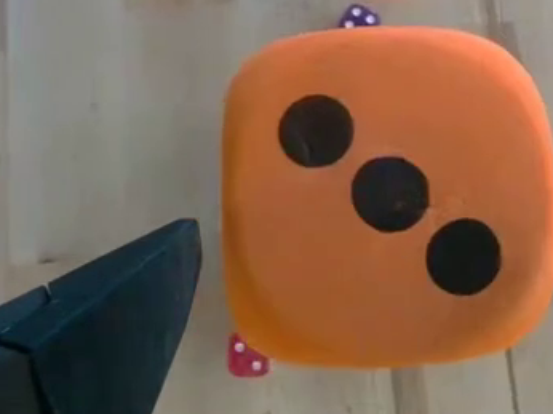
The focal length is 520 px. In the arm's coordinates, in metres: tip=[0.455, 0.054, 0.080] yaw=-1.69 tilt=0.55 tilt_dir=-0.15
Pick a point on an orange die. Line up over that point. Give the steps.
Orange die: pixel (389, 197)
Going straight down, the gripper lands at: (398, 244)
Error right in the image: about -0.002 m
Error up in the image: about 0.010 m
Image right, in the arm's axes = (cos(yaw), sin(yaw)) = (cos(-1.69), sin(-1.69)) = (-0.119, -0.993)
Image up, in the arm's axes = (-sin(yaw), cos(yaw)) = (0.993, -0.119)
Move = error right * image right + error up * image up = -0.002 * (-0.119, -0.993) + 0.010 * (0.993, -0.119) = (0.010, 0.001) m
Target = tip + move = (0.455, 0.054) + (0.010, 0.001) = (0.465, 0.055) m
Length of the move = sqrt(0.010^2 + 0.001^2) = 0.010 m
Already lined up (within 0.02 m)? 0.010 < 0.02, so yes
